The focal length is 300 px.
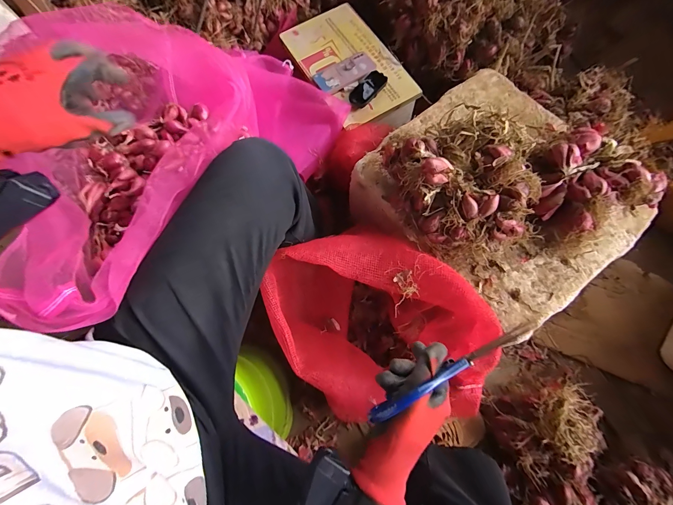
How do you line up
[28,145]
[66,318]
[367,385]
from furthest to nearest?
[367,385]
[66,318]
[28,145]

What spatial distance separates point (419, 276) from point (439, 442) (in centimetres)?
41.4

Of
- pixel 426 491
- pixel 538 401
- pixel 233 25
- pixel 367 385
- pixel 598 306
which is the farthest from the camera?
pixel 233 25

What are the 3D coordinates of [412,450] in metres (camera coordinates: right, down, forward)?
(0.076, 0.197, 0.301)

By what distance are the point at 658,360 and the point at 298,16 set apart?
1.401 m

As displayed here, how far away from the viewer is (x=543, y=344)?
78.9cm

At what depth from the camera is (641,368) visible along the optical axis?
29.79 inches

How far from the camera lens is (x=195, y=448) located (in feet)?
0.994

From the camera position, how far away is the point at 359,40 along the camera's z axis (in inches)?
34.89

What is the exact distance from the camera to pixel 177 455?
0.943 ft

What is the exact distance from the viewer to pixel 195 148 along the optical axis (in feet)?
1.729

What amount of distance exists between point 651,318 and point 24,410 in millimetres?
1196

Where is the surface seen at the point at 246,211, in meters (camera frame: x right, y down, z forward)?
(-0.115, -0.053, 0.385)

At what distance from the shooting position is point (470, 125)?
47.6 centimetres

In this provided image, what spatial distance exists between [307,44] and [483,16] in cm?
48.9

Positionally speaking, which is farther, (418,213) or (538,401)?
(538,401)

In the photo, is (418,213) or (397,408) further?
(418,213)

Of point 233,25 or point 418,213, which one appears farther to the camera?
point 233,25

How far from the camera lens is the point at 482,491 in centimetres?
51.3

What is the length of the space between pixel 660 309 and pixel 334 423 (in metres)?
0.908

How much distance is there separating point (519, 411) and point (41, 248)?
0.941 m

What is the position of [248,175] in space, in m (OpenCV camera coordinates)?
(-0.110, -0.097, 0.380)

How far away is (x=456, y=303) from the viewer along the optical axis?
448 millimetres
